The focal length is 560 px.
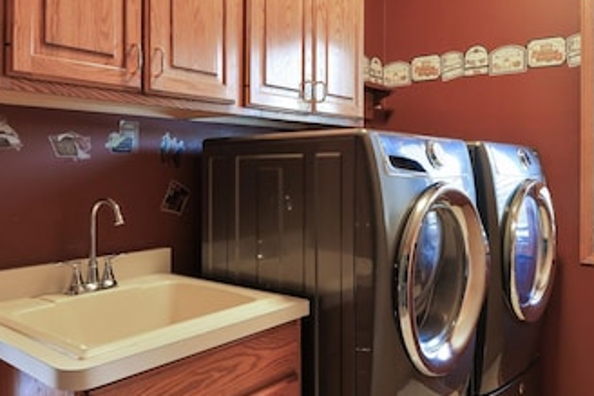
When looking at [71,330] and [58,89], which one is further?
[71,330]

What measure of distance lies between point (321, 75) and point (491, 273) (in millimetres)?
951

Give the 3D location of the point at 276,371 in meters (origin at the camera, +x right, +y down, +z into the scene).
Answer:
(-0.06, 0.45, 1.50)

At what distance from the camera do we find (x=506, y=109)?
2.68 meters

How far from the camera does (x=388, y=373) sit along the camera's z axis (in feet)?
5.04

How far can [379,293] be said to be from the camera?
1.48m

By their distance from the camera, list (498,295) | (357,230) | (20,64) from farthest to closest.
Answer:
(498,295), (357,230), (20,64)

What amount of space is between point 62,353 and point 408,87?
2.33 metres

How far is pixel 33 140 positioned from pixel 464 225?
137 cm

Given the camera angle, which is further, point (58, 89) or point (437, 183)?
point (437, 183)

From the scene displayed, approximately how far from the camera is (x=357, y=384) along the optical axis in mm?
1518

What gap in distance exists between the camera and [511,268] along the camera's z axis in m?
2.10

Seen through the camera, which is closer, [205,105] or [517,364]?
[205,105]

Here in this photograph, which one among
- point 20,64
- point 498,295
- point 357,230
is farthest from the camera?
point 498,295

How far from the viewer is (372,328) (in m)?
1.49

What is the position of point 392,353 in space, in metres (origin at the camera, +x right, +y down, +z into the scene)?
(0.25, 0.41, 1.54)

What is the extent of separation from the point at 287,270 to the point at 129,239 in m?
0.57

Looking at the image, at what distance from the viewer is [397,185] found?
153 cm

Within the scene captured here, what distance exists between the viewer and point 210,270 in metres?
1.91

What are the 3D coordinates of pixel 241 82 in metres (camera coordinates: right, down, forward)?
(-0.18, -0.37, 1.75)

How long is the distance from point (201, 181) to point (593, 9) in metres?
1.84

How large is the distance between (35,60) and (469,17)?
2186 mm

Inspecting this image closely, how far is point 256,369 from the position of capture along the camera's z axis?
1.44 metres
